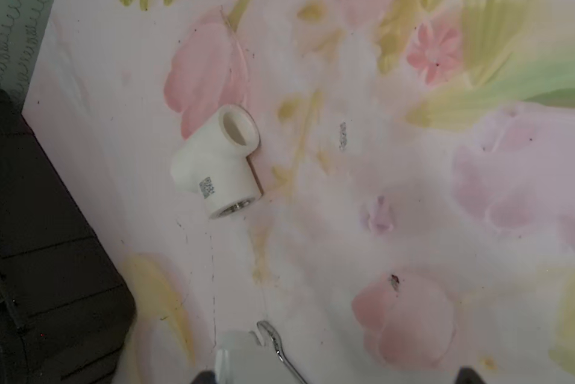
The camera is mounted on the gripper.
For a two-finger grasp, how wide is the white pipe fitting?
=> It measures about 5.8 centimetres.
